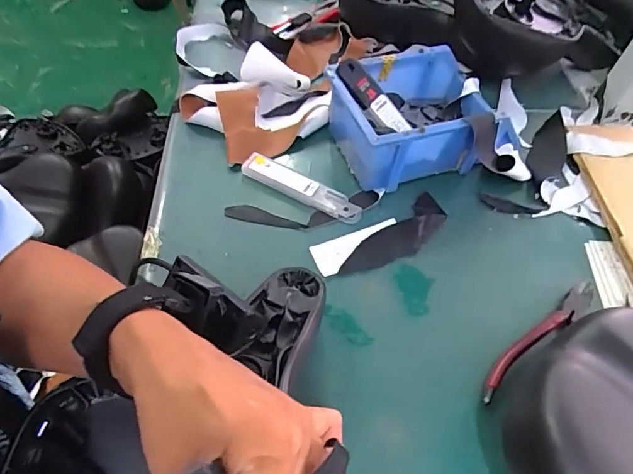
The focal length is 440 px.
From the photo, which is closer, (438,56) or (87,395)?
(87,395)

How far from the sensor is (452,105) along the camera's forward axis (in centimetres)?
49.1

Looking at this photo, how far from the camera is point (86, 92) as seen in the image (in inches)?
70.84

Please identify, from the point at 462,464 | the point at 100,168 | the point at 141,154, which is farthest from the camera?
the point at 141,154

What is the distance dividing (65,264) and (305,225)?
0.206 metres

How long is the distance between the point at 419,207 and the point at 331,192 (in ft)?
0.293

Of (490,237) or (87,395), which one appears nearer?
(87,395)

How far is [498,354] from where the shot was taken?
1.156ft

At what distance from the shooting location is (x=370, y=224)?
426 mm

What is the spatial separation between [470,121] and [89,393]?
0.375 metres

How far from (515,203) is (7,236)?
0.435 metres

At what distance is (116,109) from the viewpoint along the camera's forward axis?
1038 millimetres

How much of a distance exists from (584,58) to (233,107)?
1.480ft

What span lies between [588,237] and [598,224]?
0.062 feet

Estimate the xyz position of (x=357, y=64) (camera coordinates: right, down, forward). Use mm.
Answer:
(39, -168, 431)

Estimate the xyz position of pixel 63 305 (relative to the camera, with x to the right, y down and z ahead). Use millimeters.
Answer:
(-143, 39, 251)

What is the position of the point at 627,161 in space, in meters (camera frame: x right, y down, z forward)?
(0.335, -0.082, 0.478)

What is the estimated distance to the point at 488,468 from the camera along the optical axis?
308 mm

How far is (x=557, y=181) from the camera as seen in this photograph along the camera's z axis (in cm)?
46.9

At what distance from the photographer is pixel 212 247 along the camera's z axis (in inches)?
15.83

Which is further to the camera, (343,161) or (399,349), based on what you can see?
(343,161)

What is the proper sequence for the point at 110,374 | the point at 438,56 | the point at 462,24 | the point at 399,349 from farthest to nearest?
the point at 462,24, the point at 438,56, the point at 399,349, the point at 110,374

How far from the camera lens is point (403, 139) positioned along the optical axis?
0.392 metres
